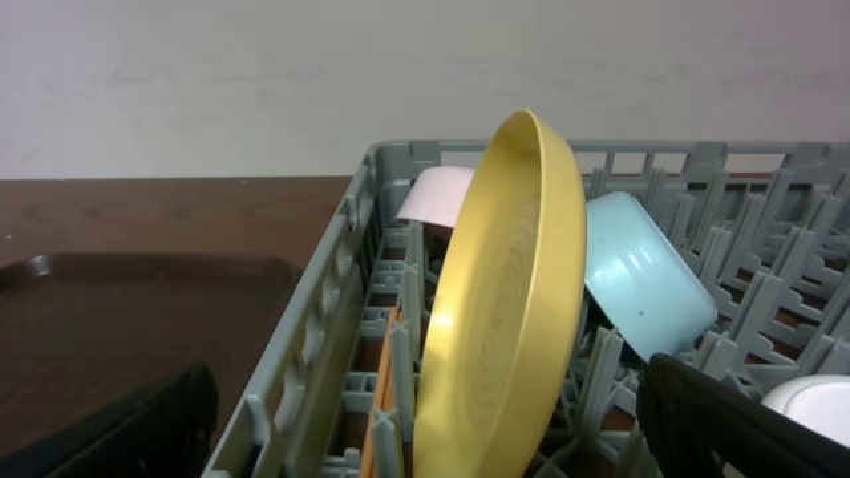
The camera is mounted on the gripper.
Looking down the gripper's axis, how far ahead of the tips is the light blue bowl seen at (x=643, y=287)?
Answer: 14.0 cm or so.
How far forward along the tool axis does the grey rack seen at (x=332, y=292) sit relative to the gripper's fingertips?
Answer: Approximately 16.7 cm.
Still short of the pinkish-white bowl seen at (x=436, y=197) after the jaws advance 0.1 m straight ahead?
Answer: Yep
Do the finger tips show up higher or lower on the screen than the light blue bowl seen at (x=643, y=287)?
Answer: The finger tips are lower in the 2D image.
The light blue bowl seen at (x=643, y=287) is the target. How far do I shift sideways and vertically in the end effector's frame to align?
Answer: The in-plane displacement from the gripper axis to the light blue bowl seen at (x=643, y=287) amounts to 12.6 cm to the right and 5.6 cm down.
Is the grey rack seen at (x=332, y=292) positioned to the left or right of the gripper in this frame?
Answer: I'd say left.
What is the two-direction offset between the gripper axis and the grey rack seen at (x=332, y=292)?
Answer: In the gripper's frame, pointing the fingers straight at the grey rack seen at (x=332, y=292) calls for a shift of 5.8 cm to the left and 7.8 cm down.
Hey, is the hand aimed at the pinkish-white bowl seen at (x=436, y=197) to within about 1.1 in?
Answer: Nope
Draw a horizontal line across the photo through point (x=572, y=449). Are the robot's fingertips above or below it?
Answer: In the photo, the robot's fingertips are above point (x=572, y=449).
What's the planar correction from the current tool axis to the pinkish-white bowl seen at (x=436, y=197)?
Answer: It's 1.0 cm to the right and 3.7 cm down.
